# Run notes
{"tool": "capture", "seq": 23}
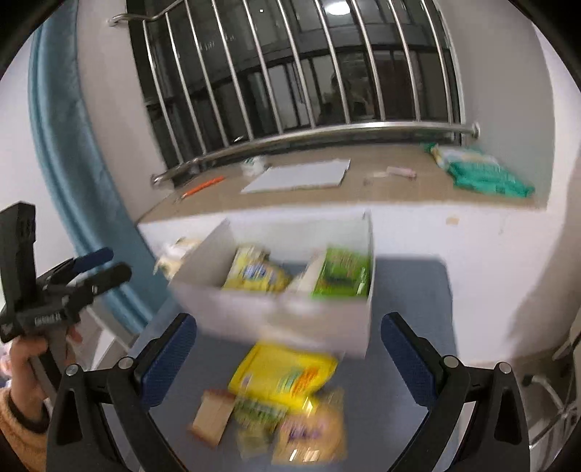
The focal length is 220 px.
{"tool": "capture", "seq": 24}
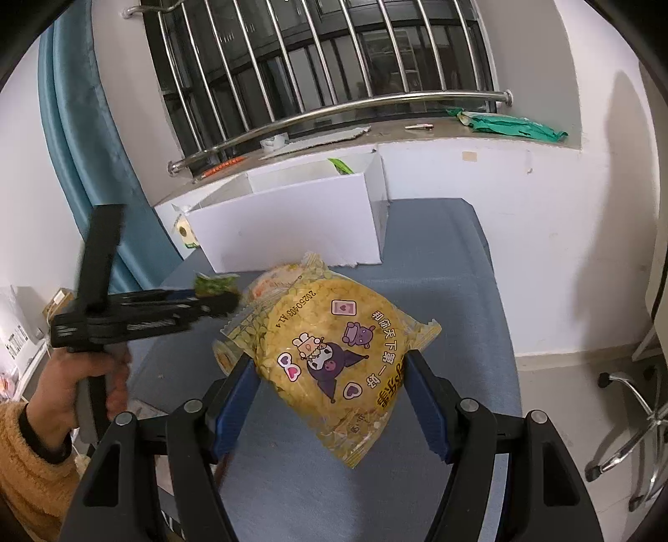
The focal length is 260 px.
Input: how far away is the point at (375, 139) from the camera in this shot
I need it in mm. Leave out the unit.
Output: 446
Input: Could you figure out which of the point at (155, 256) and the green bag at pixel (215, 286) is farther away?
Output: point at (155, 256)
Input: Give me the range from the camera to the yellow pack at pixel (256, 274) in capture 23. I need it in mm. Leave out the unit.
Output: 353
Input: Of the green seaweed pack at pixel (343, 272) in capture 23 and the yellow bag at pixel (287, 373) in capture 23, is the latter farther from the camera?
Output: no
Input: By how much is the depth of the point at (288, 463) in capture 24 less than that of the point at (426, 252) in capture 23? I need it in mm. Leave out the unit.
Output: 231
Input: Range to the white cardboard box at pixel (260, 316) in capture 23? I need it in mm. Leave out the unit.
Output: 269
